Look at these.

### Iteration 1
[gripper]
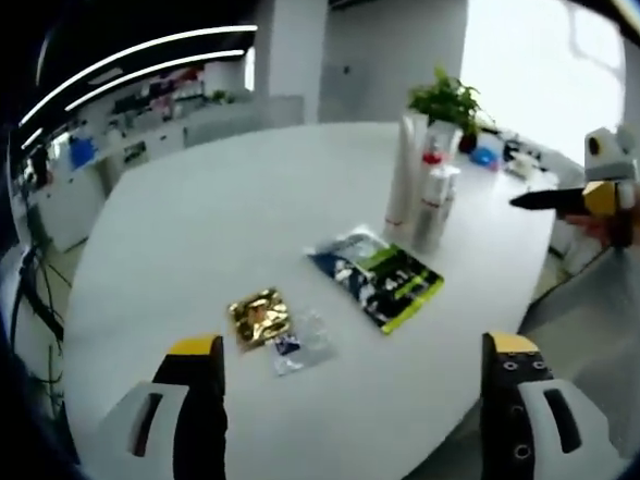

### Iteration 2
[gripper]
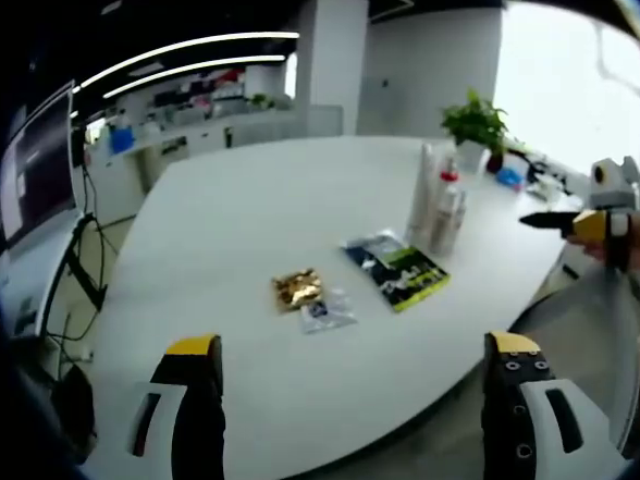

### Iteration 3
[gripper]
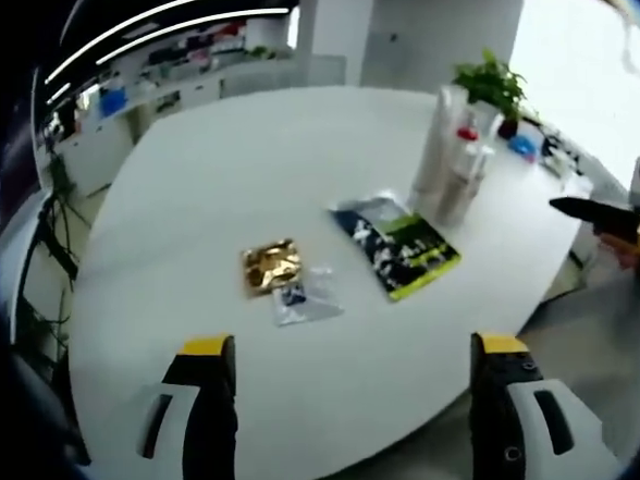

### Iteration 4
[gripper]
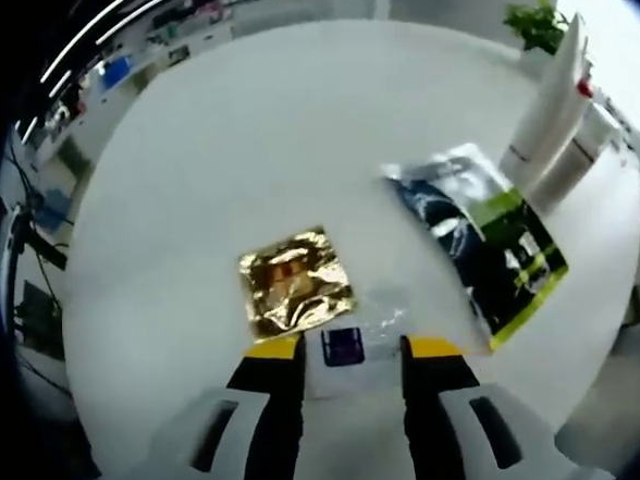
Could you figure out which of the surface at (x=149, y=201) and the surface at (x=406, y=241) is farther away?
the surface at (x=149, y=201)
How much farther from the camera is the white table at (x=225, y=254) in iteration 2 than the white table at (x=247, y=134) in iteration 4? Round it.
15 cm
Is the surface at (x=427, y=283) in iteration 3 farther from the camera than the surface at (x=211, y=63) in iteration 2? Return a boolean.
false
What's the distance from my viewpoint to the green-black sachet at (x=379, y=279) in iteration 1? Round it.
27 cm
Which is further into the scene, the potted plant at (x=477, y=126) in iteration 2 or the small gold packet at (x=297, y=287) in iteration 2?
the potted plant
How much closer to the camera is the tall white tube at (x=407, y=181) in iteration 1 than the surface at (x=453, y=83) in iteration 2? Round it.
154 cm
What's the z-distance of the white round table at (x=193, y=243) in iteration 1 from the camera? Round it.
34 cm
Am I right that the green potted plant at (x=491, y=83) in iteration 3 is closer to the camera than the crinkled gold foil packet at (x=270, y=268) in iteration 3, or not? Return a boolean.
false
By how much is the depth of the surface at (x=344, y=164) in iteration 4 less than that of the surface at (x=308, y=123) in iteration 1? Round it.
252 cm
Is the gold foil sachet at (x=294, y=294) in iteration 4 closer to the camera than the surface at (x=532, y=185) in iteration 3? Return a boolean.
true
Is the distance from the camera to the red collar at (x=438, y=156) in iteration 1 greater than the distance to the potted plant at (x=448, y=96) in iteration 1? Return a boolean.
false
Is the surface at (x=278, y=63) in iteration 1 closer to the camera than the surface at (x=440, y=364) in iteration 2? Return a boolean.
false
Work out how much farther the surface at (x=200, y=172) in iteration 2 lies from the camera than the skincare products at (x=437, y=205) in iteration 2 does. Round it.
41 cm
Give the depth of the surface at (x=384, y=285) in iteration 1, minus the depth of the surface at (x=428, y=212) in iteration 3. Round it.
-4 cm
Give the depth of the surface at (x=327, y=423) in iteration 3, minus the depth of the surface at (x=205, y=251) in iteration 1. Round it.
-18 cm
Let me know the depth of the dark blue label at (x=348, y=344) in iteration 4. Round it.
12 cm
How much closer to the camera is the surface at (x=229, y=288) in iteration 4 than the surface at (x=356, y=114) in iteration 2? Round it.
256 cm
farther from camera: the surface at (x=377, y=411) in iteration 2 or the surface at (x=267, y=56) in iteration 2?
the surface at (x=267, y=56) in iteration 2
